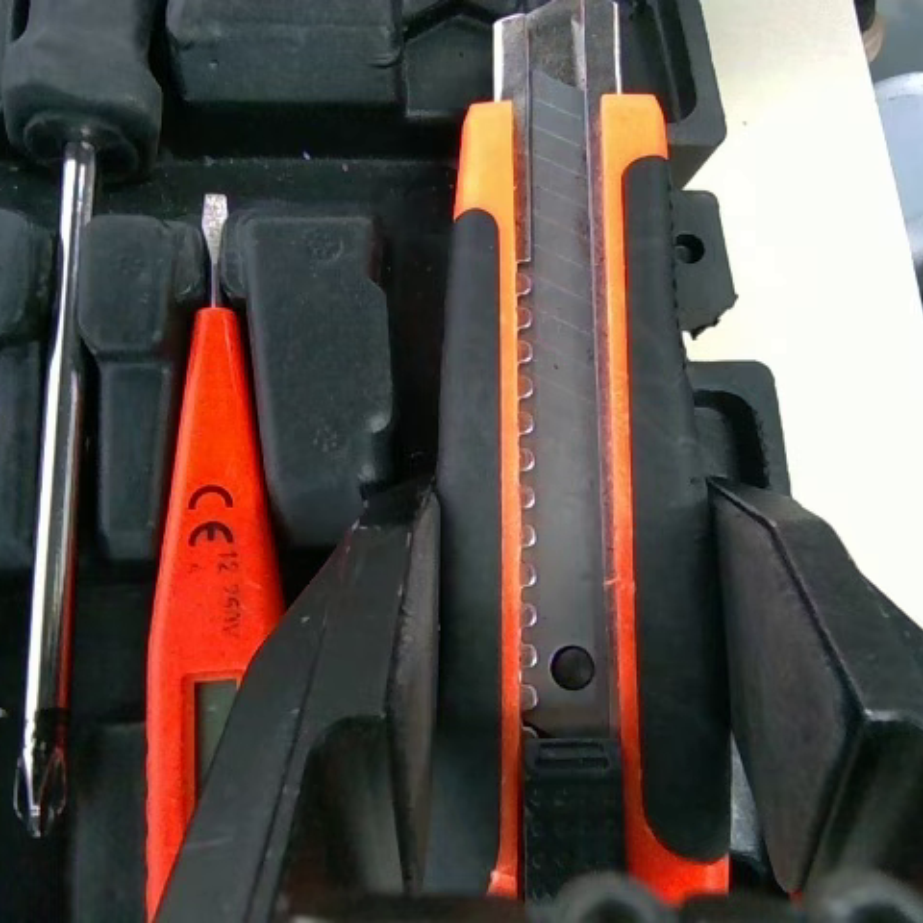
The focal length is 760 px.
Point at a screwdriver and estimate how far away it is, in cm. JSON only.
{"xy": [216, 610], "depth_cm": 9.5}
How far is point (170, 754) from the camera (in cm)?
9.0
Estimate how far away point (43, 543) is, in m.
0.096
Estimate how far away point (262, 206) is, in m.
0.123
